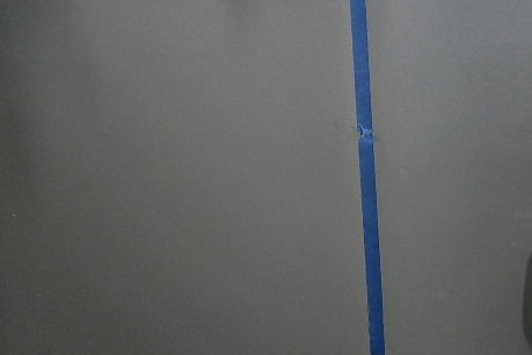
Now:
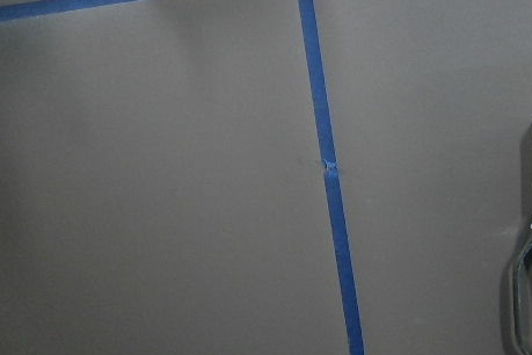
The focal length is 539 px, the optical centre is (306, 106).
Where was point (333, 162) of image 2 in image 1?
[369, 129]
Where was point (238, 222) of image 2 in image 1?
[266, 182]
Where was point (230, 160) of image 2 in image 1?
[263, 118]
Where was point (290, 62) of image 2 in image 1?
[334, 21]
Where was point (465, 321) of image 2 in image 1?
[488, 300]
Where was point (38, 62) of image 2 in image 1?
[72, 0]
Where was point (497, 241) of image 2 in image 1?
[529, 223]
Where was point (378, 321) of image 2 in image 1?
[400, 293]
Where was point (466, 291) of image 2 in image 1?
[492, 270]
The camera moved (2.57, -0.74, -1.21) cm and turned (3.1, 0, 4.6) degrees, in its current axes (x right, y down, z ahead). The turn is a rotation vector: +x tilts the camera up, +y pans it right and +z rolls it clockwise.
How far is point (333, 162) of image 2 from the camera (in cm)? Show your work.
Same point in image 1: (369, 129)
Lens distortion: small
Without the rotation = (369, 129) rotated by (-3.1, 0, -4.6) degrees = (372, 153)
Parallax in x = 372 - 333 = 39 px
Pixels from centre = 372 - 306 = 66 px
Depth = (focal length * move right - pixels from centre * move ahead) / parallax = (539 * 2.57 - 66 * (-1.21)) / 39 = (1385.23 - (-79.86)) / 39 = 1465.09 / 39 = 37.6 cm
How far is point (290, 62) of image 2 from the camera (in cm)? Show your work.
Same point in image 1: (334, 21)
Lens distortion: small
Without the rotation = (334, 21) rotated by (-3.1, 0, -4.6) degrees = (328, 49)
Parallax in x = 328 - 290 = 38 px
Pixels from centre = 328 - 306 = 22 px
Depth = (focal length * move right - pixels from centre * move ahead) / parallax = (539 * 2.57 - 22 * (-1.21)) / 38 = (1385.23 - (-26.62)) / 38 = 1411.85 / 38 = 37.2 cm
